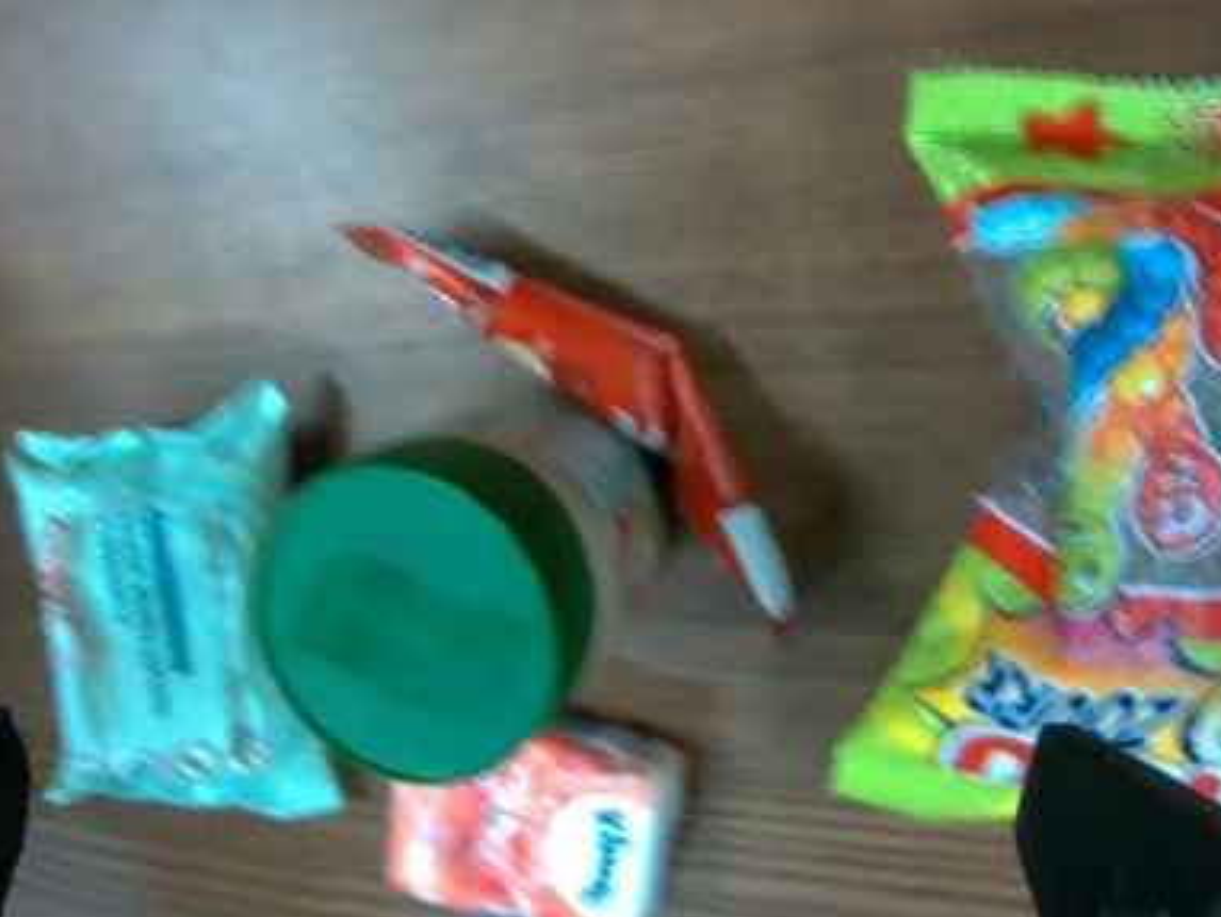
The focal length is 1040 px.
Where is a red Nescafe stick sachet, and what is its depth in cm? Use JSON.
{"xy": [612, 362], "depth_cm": 24.3}
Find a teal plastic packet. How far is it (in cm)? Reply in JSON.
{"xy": [151, 503], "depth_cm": 27.3}
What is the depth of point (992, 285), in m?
0.20
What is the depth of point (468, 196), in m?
0.27
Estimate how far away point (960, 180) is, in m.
0.20
